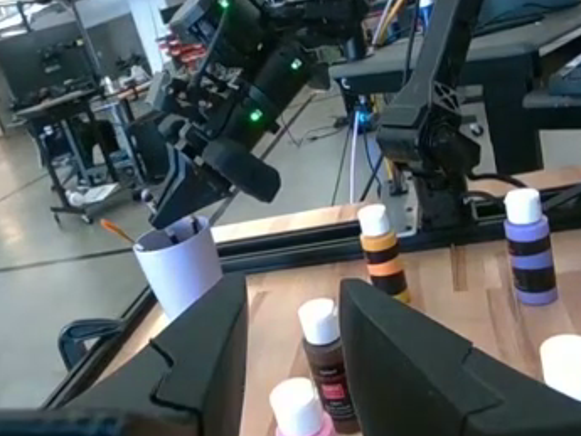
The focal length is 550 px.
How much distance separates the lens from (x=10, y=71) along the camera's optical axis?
369.2 cm

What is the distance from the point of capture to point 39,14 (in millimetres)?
5048

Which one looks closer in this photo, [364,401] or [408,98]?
[364,401]

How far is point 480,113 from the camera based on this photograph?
2.988 ft

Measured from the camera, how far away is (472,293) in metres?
0.530

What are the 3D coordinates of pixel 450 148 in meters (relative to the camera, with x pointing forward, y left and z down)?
(0.587, -0.166, -0.073)

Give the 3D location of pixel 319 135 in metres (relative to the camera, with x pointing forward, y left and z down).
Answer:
(4.453, -0.223, -0.671)

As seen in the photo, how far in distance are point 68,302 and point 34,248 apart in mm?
1188

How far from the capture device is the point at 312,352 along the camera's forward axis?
0.389m

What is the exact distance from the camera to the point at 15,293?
317.2 centimetres

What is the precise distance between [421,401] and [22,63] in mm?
4272

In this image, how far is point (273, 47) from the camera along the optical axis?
1.591 feet

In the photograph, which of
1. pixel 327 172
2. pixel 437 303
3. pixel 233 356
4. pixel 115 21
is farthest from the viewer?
pixel 115 21

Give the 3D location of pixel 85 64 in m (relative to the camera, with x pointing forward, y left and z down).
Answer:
(3.893, 1.524, -1.136)

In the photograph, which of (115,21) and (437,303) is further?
(115,21)

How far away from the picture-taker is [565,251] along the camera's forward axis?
0.555 meters

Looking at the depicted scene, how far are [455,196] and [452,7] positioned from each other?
200 millimetres

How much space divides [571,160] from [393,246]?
0.494m

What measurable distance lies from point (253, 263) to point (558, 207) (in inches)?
13.69

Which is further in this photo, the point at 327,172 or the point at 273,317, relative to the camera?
the point at 327,172

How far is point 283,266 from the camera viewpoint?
2.244 ft

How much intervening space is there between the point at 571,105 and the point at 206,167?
569 millimetres

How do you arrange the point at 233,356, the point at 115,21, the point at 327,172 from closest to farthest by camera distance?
the point at 233,356 → the point at 327,172 → the point at 115,21
